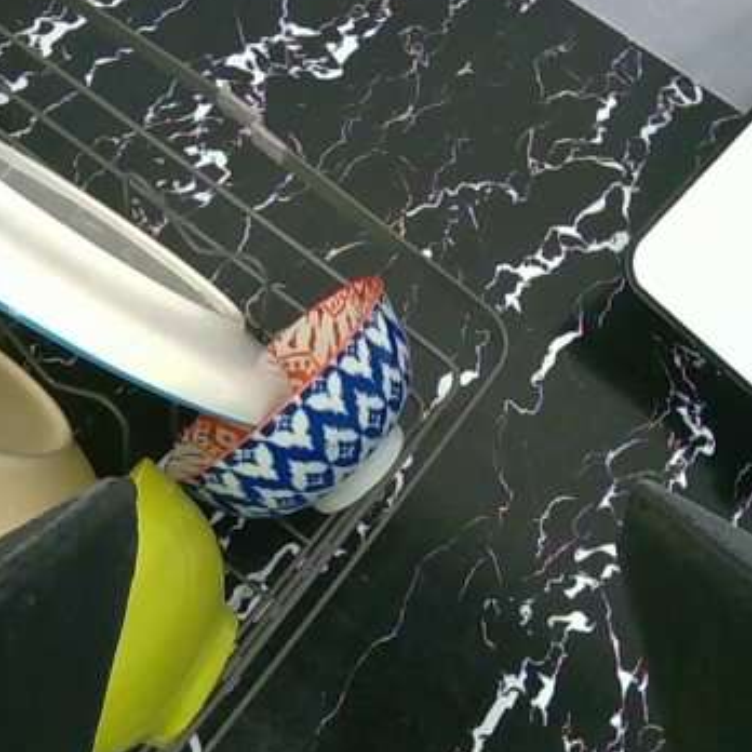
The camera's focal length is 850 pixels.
Would you say the claw sits to the right of the patterned bowl at (318, 413)?
Yes.

State whether the gripper appears to the left or right of the lime-green bowl at (169, 610) in the photo.
Right.

